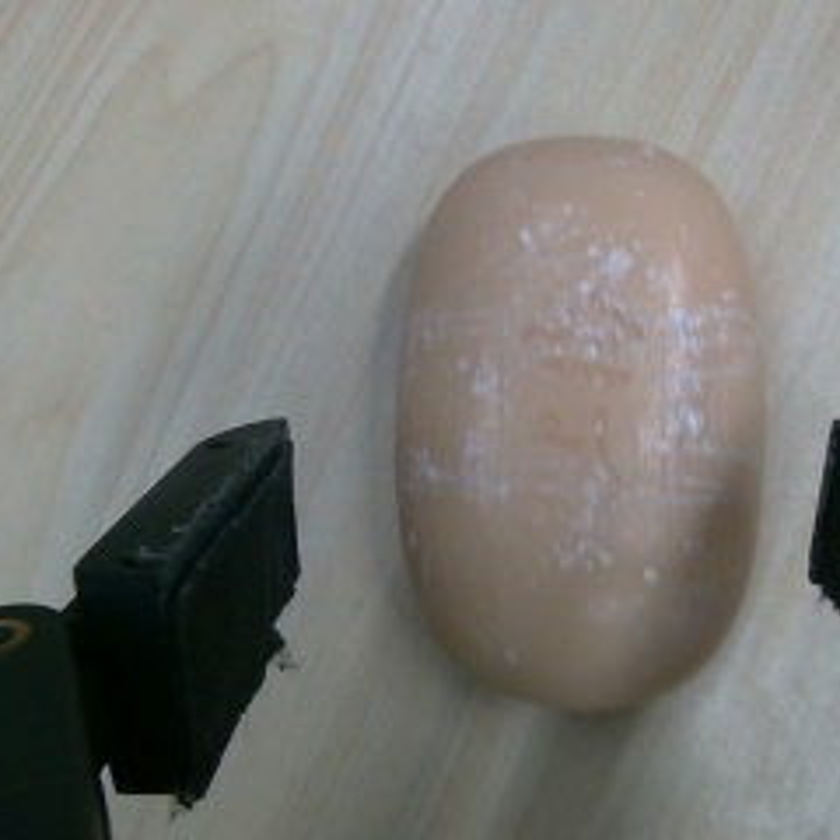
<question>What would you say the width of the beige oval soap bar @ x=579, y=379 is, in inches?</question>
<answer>2.2 in</answer>
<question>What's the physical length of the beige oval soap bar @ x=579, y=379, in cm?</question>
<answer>9.2 cm</answer>
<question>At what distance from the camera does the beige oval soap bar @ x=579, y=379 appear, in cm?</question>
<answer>11.3 cm</answer>
